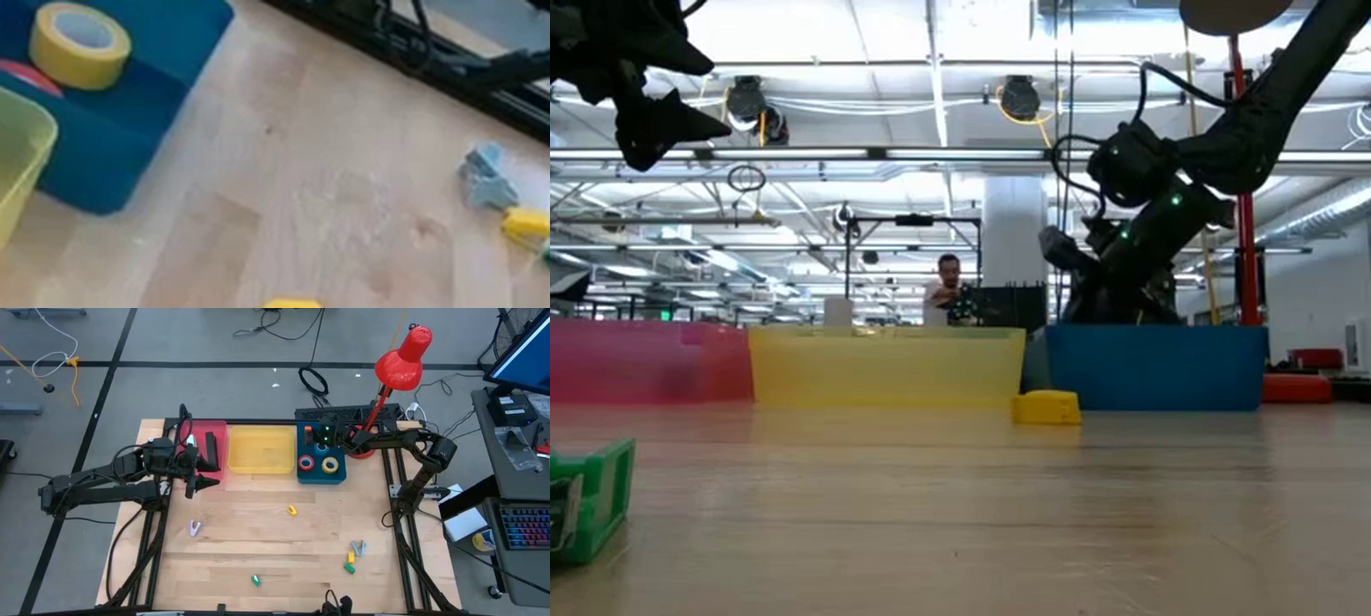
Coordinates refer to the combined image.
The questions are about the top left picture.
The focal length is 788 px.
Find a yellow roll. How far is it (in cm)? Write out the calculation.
Pixel: (83, 44)
Opposite edges: (31, 31), (124, 62)
Size in the image = √((124 − 31)² + (62 − 31)²) = 98 px
Actual size ≈ 5.8 cm
Depth = focal length × actual size ÷ size in the image = 788 × 5.8 ÷ 98 = 46.6 cm
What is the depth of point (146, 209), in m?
0.457
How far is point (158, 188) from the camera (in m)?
0.475
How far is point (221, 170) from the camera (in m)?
0.512
